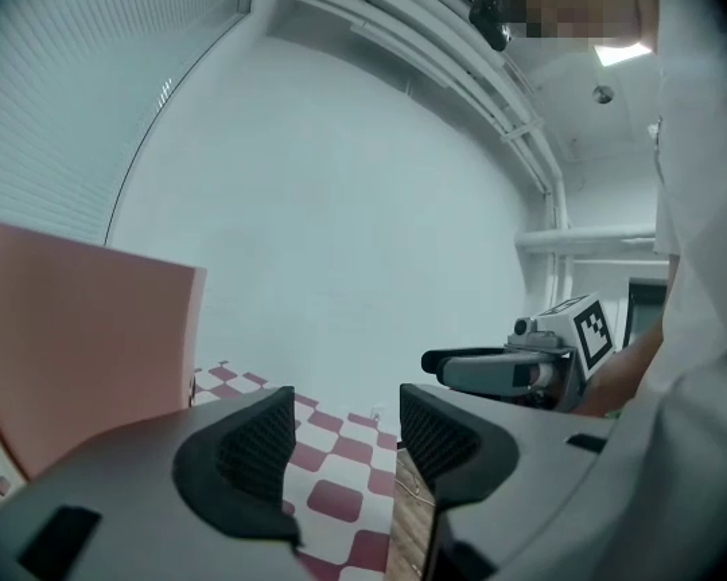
> The spot at pixel [469, 328] closer than the spot at pixel [512, 191]?
Yes
> Between the spot at pixel [216, 409] and the spot at pixel [508, 316], how far is it (inches)? Leave out the unit.
85.2
> Depth reading at the spot at pixel [267, 222] (inches)? Leave out the unit.
30.6
